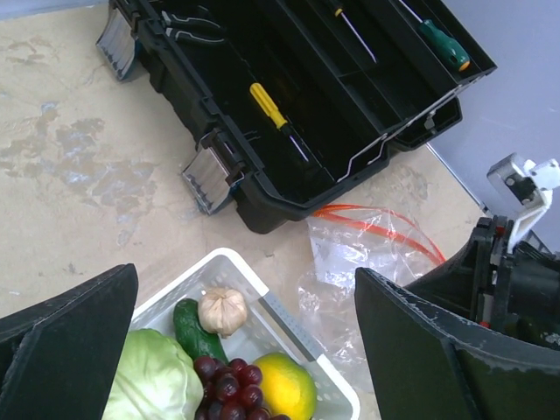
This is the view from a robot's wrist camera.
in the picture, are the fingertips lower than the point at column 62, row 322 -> no
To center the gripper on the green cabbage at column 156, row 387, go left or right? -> left
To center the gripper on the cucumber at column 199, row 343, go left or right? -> left
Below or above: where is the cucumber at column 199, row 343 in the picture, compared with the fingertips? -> below
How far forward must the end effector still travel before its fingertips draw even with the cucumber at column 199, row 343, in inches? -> 2.7
